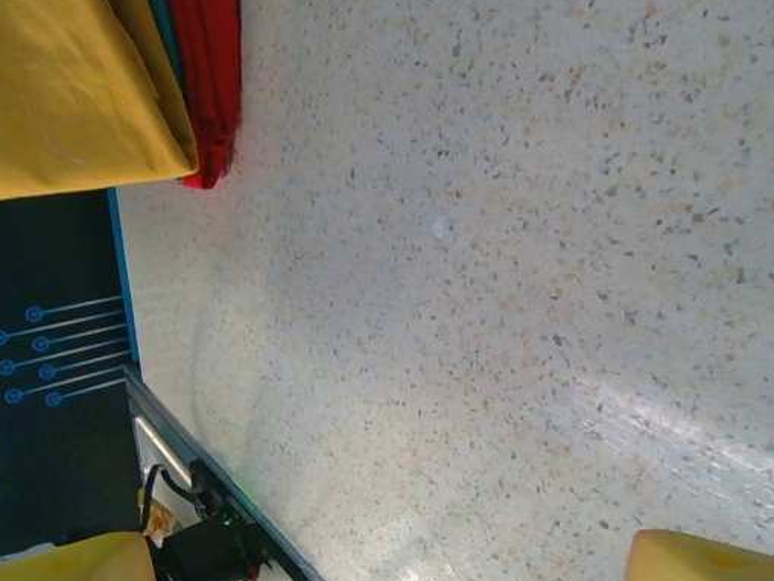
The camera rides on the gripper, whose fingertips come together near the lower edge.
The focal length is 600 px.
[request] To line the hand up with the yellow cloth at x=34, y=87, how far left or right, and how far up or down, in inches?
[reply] 8.0 inches left / 2.1 inches up.
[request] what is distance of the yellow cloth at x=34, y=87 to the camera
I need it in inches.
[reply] 13.4 inches.
